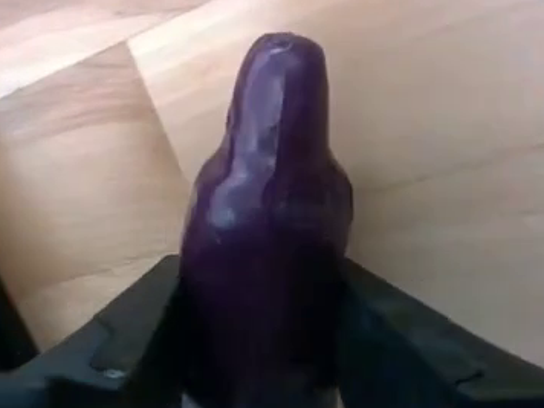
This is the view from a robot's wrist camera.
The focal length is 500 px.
Q: Who is nearer to the camera, the purple eggplant near <268, 222> or the point at <80, 323>?
1) the purple eggplant near <268, 222>
2) the point at <80, 323>
A: 1
Q: Who is nearer to the camera, the point at <101, 246> or the point at <233, 307>?
1) the point at <233, 307>
2) the point at <101, 246>
A: 1
Q: Compute the depth of the point at <101, 162> in camera coordinates.
1) 46mm
2) 71mm
3) 110mm
A: 3
Q: How far away does the point at <488, 187> sit from the point where this was shot?
1) 148mm
2) 211mm
3) 104mm
A: 3
